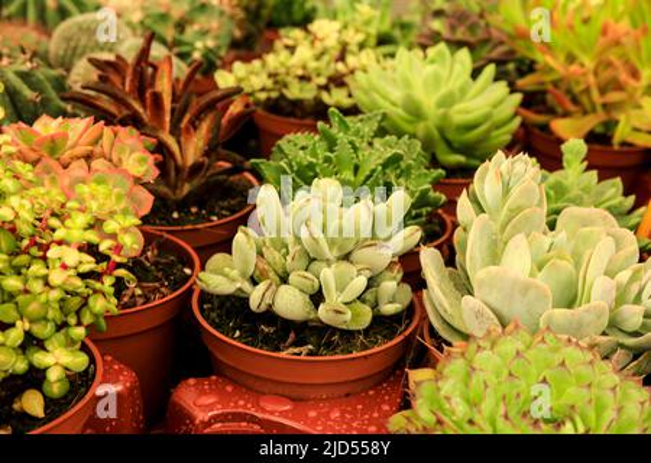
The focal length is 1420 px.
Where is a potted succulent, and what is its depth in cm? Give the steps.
Pixel: (180, 145)
Opposite edges: (119, 55), (232, 235)
Size in the image = √((232 − 119)² + (235 − 55)²) = 213 px
Physical size ≈ 10.1 cm
Distance from the camera = focal length × physical size / size in the image = 1420 × 10.1 / 213 = 67.3 cm
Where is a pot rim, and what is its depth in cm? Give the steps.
Pixel: (308, 359)
Opposite edges: (201, 327), (413, 333)
Size in the image = √((413 − 201)² + (333 − 327)²) = 212 px
Physical size ≈ 8.7 cm
Distance from the camera = focal length × physical size / size in the image = 1420 × 8.7 / 212 = 58.3 cm
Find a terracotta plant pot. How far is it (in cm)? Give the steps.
Pixel: (303, 369)
Opposite edges: (213, 360), (392, 366)
Size in the image = √((392 − 213)² + (366 − 360)²) = 179 px
Physical size ≈ 7.2 cm
Distance from the camera = focal length × physical size / size in the image = 1420 × 7.2 / 179 = 57.1 cm
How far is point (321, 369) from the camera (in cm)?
56.0
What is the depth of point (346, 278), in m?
0.557
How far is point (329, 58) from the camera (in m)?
0.809
